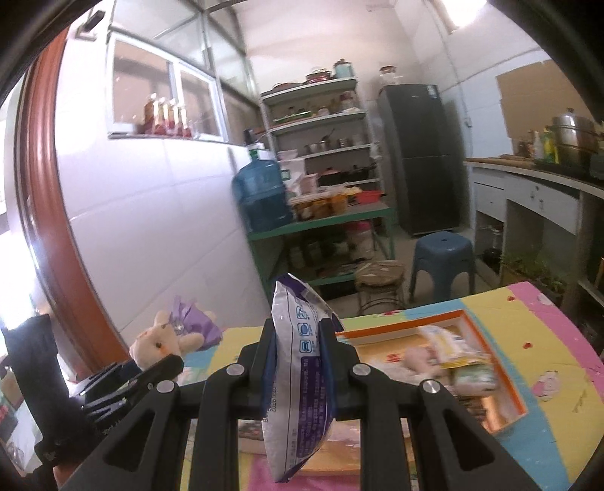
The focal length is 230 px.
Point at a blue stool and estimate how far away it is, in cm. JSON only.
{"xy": [443, 254], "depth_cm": 89.1}
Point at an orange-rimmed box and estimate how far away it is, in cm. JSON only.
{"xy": [374, 343], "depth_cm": 35.5}
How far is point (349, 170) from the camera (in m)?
2.181
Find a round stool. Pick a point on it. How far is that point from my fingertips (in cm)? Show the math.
Where the fingertips would meet: at (301, 327), depth ≈ 12.9 cm
Round stool: at (382, 278), depth ≈ 98.1 cm
Forward = object depth - fingertip depth = 98.1 - 12.9 = 85.2 cm
Right of the fingertips ≈ 36.9 cm
Down from the fingertips ≈ 3.0 cm
Total distance = √(forward² + right² + down²) = √(85.2² + 36.9² + 3.0²) = 92.9 cm
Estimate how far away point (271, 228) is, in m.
1.330
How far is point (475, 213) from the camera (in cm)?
110.0
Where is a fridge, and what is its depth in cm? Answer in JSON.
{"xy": [418, 135], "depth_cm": 165.3}
